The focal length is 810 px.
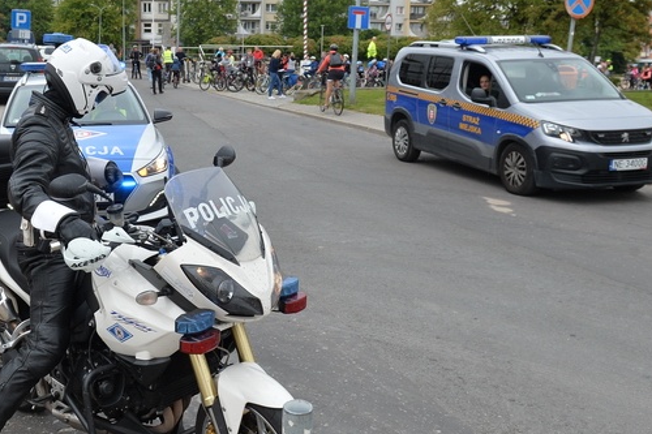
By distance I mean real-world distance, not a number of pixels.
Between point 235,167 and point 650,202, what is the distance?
5711 millimetres

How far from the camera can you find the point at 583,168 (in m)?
10.4

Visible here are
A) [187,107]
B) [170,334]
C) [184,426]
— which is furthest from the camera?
[187,107]

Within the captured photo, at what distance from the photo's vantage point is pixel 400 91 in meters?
13.8

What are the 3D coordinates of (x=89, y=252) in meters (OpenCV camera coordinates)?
(-0.81, 0.12, 2.70)

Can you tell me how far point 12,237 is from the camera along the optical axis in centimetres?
369

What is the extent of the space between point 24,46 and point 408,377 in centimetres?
2260

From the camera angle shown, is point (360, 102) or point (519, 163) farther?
point (360, 102)

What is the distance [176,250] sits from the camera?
9.29 ft

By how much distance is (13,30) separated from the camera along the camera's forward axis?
94.6 ft

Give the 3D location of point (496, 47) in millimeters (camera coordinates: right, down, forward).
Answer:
(2577, -2608, 12667)

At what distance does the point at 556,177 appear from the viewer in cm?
1052

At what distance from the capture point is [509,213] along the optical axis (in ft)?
32.3

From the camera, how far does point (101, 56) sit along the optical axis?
3398mm

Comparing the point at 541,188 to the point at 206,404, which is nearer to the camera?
the point at 206,404

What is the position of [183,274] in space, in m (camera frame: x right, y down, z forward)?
(-0.51, 0.20, 2.82)

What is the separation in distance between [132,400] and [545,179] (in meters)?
8.26

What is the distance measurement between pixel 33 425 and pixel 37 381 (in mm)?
840

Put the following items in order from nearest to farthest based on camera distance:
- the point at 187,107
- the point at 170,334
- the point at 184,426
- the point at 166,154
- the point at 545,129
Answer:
the point at 170,334 < the point at 184,426 < the point at 166,154 < the point at 545,129 < the point at 187,107

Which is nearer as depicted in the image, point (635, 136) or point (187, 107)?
point (635, 136)

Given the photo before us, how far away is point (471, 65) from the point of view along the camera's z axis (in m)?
12.3

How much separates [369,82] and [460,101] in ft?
87.1

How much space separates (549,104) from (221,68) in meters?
25.2
